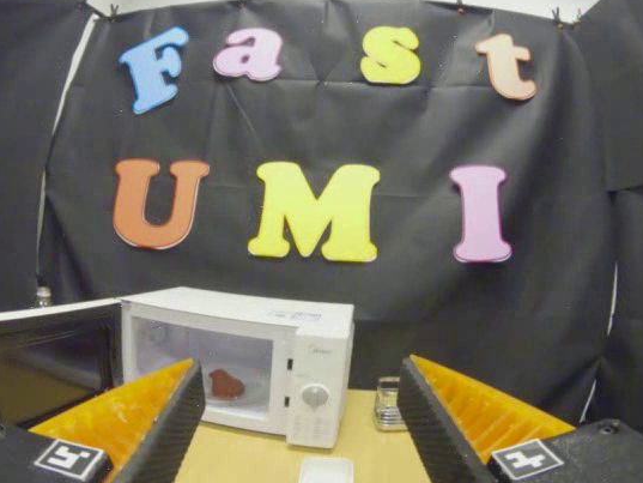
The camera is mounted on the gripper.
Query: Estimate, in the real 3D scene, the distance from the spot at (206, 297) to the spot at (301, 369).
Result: 33.9 cm
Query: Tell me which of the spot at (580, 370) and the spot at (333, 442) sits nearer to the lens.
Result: The spot at (333, 442)
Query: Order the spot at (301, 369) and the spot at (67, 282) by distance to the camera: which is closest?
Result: The spot at (301, 369)
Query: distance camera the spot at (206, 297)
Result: 80.8 cm
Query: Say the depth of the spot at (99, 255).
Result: 100.0 cm
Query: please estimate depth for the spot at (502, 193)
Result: 98.5 cm
